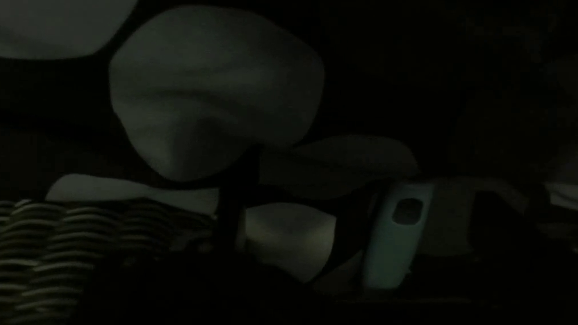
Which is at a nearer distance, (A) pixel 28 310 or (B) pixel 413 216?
(A) pixel 28 310

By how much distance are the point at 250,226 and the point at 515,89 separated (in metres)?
0.134

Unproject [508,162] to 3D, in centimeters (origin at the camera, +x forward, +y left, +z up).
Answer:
(18.2, -9.3, 0.0)

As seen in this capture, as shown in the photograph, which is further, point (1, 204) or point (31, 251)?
point (1, 204)

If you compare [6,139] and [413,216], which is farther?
[413,216]

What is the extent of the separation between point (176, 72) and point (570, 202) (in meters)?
0.197

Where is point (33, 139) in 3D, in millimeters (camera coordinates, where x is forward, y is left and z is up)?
(162, 101, 9)

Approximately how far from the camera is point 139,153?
167 mm

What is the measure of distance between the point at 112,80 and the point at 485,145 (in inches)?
6.03

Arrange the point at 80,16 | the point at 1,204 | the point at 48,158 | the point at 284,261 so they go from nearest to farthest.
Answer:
the point at 80,16
the point at 48,158
the point at 1,204
the point at 284,261

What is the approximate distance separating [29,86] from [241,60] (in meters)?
0.081

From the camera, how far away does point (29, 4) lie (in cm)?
13.7

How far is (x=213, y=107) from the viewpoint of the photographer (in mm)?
163

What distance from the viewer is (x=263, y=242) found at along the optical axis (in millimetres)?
226

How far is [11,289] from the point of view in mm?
151

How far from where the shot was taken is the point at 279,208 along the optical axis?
209 mm

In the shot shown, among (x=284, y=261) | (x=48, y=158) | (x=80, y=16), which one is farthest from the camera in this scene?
(x=284, y=261)

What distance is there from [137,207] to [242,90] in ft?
0.268

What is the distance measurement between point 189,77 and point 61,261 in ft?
0.290

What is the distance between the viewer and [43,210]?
18.5cm

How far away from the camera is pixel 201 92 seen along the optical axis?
16.4 cm

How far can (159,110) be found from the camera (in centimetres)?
16.7

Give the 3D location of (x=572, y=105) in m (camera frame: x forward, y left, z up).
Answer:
(0.163, -0.108, 0.022)
